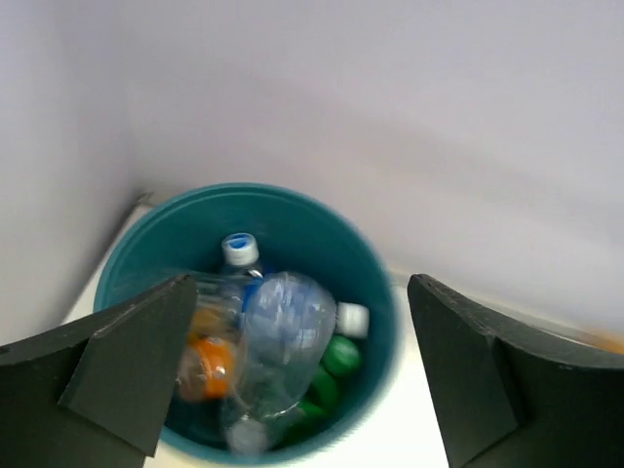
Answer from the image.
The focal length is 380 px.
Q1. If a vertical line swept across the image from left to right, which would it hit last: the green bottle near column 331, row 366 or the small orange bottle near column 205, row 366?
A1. the green bottle

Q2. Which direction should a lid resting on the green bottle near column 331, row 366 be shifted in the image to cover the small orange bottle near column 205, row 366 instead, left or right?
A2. left

